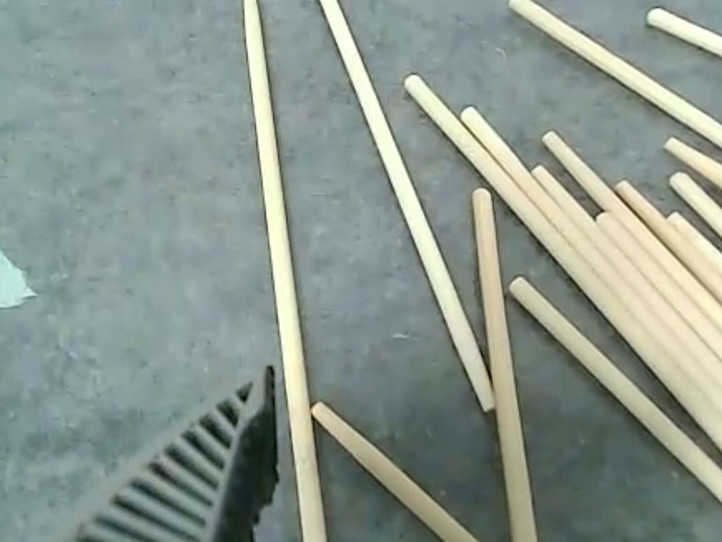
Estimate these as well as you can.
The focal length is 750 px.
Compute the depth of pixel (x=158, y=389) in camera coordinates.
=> about 16.7 cm
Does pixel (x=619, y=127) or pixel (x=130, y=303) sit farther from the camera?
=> pixel (x=619, y=127)
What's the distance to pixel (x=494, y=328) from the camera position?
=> about 17.3 cm
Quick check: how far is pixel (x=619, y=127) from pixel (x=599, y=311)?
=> about 5.2 cm
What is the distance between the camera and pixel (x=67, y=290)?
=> about 17.3 cm
